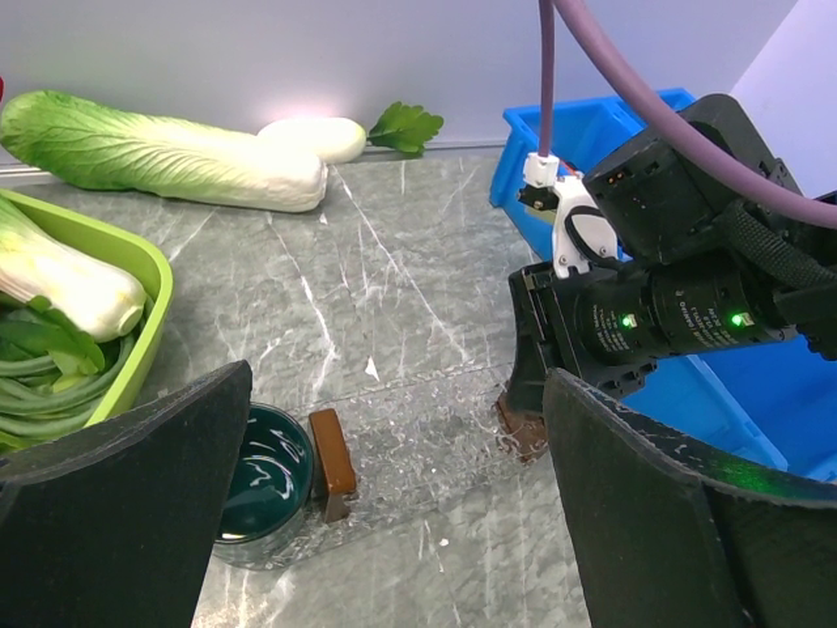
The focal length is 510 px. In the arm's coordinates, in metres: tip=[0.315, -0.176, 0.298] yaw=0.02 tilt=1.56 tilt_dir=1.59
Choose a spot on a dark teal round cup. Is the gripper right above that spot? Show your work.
Dark teal round cup: pixel (271, 483)
Spot straight below the gripper: (326, 582)
Gap right in the picture ≈ -0.051 m
Gap up in the picture ≈ 0.062 m
Picture right, in the arm's axes = (cos(yaw), sin(yaw)) = (cos(0.02), sin(0.02)) = (1.000, 0.020)
Picture up, in the arm's axes = (-sin(yaw), cos(yaw)) = (-0.020, 1.000)
Move = gap right × picture right + gap up × picture up = -0.051 × (1.000, 0.020) + 0.062 × (-0.020, 1.000) = (-0.052, 0.061) m
New position = tip + move = (0.315, -0.176) + (-0.052, 0.061) = (0.263, -0.115) m
Length of the move = √((-0.052)² + 0.061²) = 0.080 m
Lined up (within 0.02 m)? 0.080 ≥ 0.02, so no
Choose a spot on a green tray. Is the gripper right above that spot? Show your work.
Green tray: pixel (106, 242)
Spot straight below the gripper: (326, 582)
Gap right in the picture ≈ -0.213 m
Gap up in the picture ≈ 0.223 m
Picture right, in the arm's axes = (cos(yaw), sin(yaw)) = (cos(0.02), sin(0.02)) = (1.000, 0.020)
Picture up, in the arm's axes = (-sin(yaw), cos(yaw)) = (-0.020, 1.000)
Move = gap right × picture right + gap up × picture up = -0.213 × (1.000, 0.020) + 0.223 × (-0.020, 1.000) = (-0.217, 0.219) m
New position = tip + move = (0.315, -0.176) + (-0.217, 0.219) = (0.098, 0.043) m
Length of the move = √((-0.217)² + 0.219²) = 0.308 m
Lined up (within 0.02 m)? 0.308 ≥ 0.02, so no
